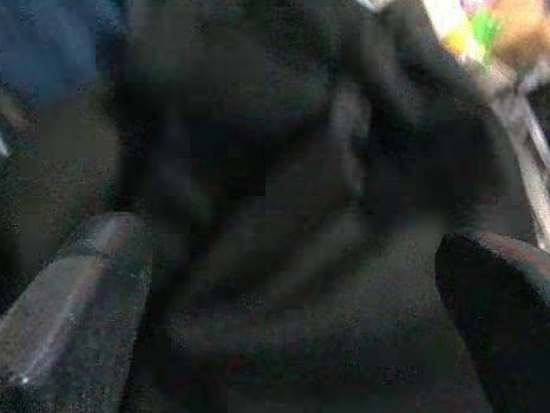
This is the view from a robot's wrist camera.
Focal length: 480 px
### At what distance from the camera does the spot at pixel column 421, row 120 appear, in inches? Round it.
That's 7 in.

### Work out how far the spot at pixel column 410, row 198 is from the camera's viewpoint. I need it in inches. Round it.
7 in, roughly.

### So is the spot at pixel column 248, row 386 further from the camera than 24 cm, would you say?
no

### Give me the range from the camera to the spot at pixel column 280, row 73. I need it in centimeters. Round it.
It's roughly 18 cm from the lens.

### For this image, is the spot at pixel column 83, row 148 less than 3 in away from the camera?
no

